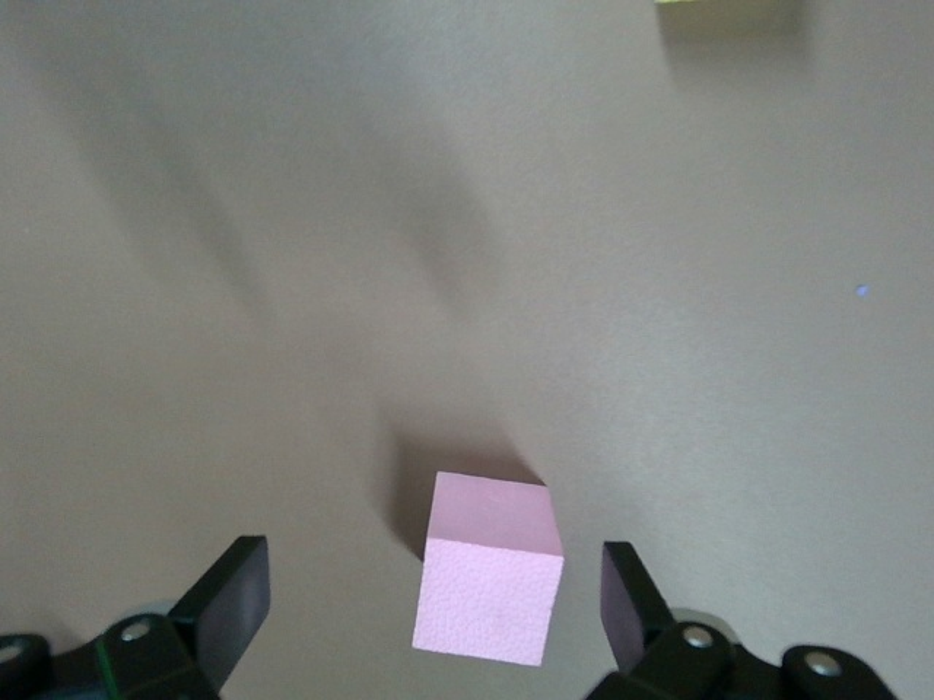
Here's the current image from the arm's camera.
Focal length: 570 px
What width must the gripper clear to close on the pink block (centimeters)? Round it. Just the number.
6
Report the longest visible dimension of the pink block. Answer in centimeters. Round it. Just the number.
8
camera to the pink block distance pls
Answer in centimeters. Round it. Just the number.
25
